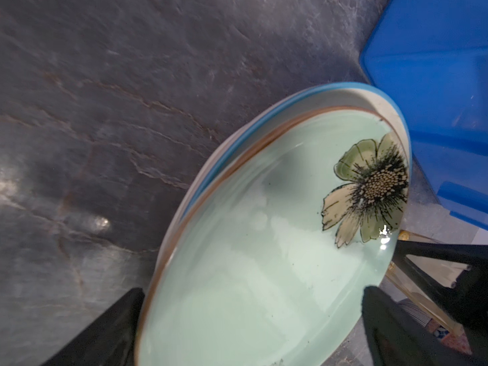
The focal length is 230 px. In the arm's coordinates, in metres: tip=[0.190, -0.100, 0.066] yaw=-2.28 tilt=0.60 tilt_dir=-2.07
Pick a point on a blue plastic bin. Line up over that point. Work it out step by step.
Blue plastic bin: at (465, 53)
Where the gripper would land: (195, 233)
Gap right in the picture ~ 0.124 m
Gap up in the picture ~ 0.095 m
Picture right, in the arm's axes = (cos(yaw), sin(yaw)) = (cos(-2.28), sin(-2.28)) = (-0.651, -0.759)
Picture up, in the arm's axes = (-sin(yaw), cos(yaw)) = (0.759, -0.651)
Move = gap right * picture right + gap up * picture up = 0.124 * (-0.651, -0.759) + 0.095 * (0.759, -0.651) = (-0.009, -0.156) m
Goal = tip + move = (0.190, -0.100) + (-0.009, -0.156) = (0.181, -0.256) m
Distance to move = sqrt((-0.009)**2 + (-0.156)**2) = 0.156 m
Already lined up (within 0.02 m)? 0.156 >= 0.02, so no
